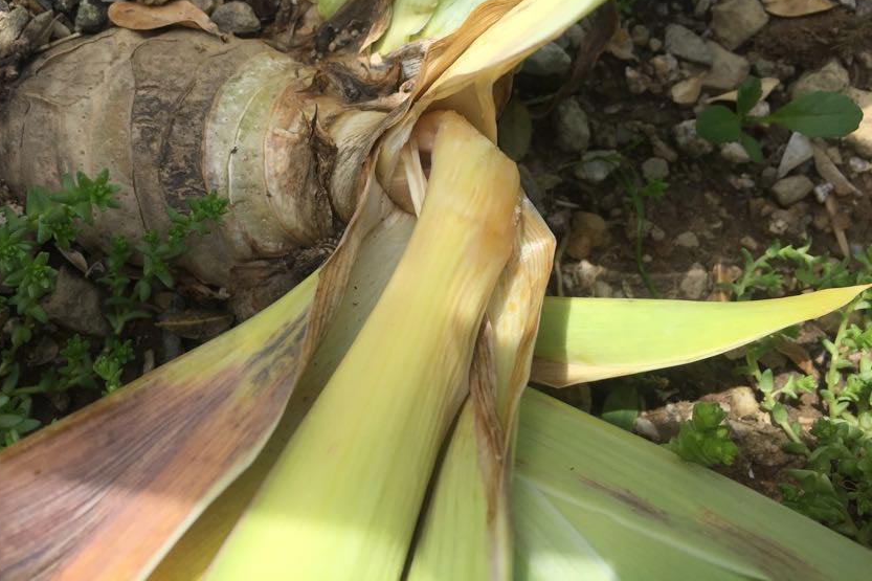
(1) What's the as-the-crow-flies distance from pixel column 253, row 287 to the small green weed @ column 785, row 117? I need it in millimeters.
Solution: 107 mm
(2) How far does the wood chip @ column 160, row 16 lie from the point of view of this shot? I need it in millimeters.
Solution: 206 mm
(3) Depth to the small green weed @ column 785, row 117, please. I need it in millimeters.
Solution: 229 mm
